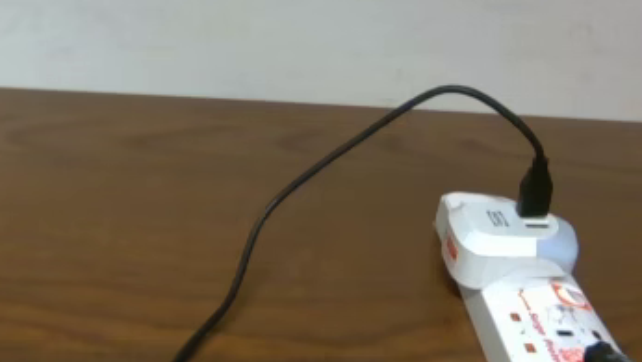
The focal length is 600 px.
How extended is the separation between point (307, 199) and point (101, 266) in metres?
0.163

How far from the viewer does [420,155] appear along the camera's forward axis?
54.3 centimetres

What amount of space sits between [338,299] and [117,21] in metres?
0.371

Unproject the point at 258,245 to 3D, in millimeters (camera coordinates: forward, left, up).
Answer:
(404, 43, -44)

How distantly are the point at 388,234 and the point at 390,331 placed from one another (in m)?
0.097

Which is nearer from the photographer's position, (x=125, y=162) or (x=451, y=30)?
(x=125, y=162)

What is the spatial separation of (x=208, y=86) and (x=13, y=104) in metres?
0.193

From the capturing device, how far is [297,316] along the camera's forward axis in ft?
1.147

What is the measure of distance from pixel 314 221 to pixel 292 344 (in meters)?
0.123

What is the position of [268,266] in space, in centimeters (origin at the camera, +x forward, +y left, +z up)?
(38.7, 3.5, -5.5)

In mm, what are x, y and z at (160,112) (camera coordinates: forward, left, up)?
(575, 157, 67)

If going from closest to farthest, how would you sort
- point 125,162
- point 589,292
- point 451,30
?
point 589,292
point 125,162
point 451,30

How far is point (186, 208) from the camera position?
1.429 feet

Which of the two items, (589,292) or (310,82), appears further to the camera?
(310,82)

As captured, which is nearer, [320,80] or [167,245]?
[167,245]

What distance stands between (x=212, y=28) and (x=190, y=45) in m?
0.028

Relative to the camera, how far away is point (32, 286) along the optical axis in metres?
0.345

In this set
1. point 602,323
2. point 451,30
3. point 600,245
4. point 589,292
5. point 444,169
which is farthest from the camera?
point 451,30

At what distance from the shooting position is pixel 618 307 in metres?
0.387

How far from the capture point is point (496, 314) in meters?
0.332

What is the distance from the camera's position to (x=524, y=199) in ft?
1.180

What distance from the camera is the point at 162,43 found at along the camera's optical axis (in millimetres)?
587

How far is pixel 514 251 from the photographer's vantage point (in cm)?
34.4
